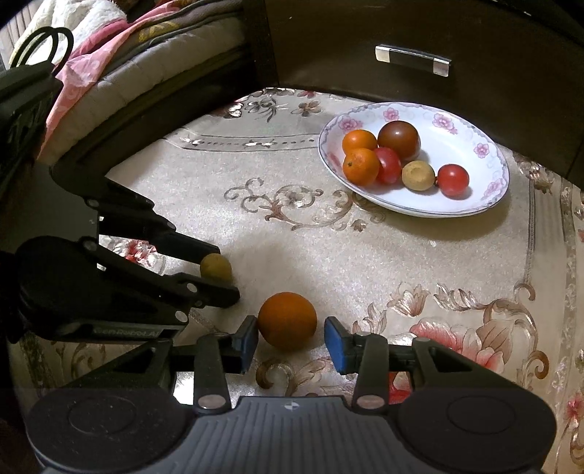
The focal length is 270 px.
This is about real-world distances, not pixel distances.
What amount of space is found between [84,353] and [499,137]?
48.9 cm

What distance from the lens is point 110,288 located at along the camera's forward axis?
3.79 inches

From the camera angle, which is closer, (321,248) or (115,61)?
(321,248)

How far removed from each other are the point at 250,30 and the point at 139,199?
0.36 metres

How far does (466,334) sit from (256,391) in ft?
0.46

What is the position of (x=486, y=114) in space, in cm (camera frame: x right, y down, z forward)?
(22.2, -16.6, 22.0)

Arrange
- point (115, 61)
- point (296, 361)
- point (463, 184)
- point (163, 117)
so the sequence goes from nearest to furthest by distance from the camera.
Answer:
point (296, 361), point (463, 184), point (115, 61), point (163, 117)

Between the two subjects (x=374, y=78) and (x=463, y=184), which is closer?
(x=463, y=184)

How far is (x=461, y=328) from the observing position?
0.15 meters

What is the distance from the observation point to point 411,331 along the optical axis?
0.510ft

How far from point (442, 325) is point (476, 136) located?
203mm

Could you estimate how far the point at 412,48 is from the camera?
0.22 m

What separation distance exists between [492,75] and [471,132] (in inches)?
3.12

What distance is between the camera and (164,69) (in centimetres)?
28.2

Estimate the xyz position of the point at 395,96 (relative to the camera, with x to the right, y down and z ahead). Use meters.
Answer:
(0.131, -0.208, 0.287)

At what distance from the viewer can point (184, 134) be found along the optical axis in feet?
1.08

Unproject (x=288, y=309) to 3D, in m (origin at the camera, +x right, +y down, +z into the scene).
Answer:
(-0.003, 0.026, 0.132)

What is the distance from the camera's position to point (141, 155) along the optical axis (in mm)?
308

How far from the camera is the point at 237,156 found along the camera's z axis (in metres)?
0.29

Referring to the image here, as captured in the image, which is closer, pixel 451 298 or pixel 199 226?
pixel 451 298

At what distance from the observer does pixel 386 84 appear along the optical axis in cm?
28.1

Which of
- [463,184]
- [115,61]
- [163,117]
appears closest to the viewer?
[463,184]

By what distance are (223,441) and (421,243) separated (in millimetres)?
192
